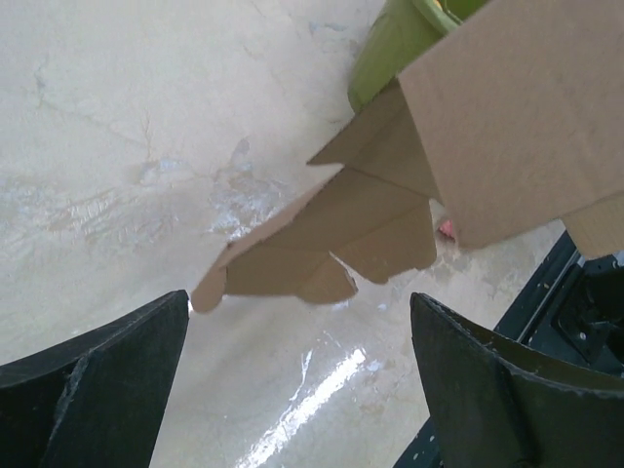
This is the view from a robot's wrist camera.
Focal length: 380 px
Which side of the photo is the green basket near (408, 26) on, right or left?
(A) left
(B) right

B

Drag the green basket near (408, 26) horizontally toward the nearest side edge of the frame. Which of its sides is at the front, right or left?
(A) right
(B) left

A

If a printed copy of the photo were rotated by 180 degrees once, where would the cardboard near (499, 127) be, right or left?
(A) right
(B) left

B

